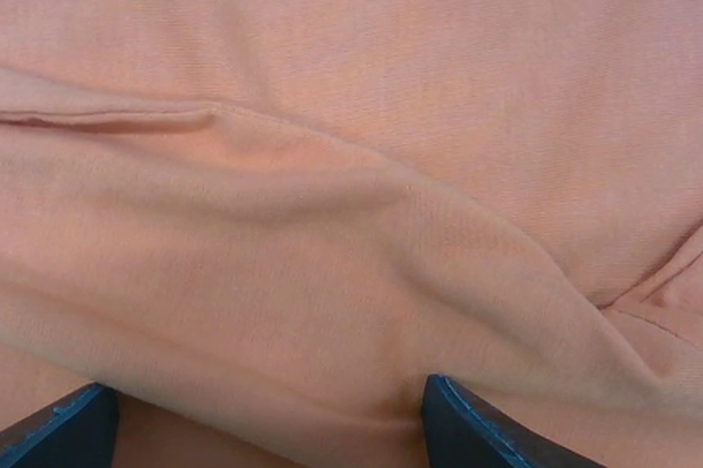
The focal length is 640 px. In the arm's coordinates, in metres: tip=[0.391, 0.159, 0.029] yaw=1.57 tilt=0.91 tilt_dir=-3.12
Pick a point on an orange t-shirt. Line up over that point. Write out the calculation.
Orange t-shirt: pixel (287, 165)
Spot straight below the gripper: (267, 396)
Error right in the picture ≈ 0.006 m
Error up in the picture ≈ 0.053 m
Picture right, in the arm's axes = (cos(yaw), sin(yaw)) = (cos(1.57), sin(1.57)) = (0.001, 1.000)
Picture up, in the arm's axes = (-sin(yaw), cos(yaw)) = (-1.000, 0.001)
Move = error right × picture right + error up × picture up = 0.006 × (0.001, 1.000) + 0.053 × (-1.000, 0.001) = (-0.053, 0.006) m
Goal = tip + move = (0.391, 0.159) + (-0.053, 0.006) = (0.338, 0.165) m
Distance to move = √((-0.053)² + 0.006²) = 0.053 m
Lined up before the move (within 0.02 m)? 0.053 ≥ 0.02, so no
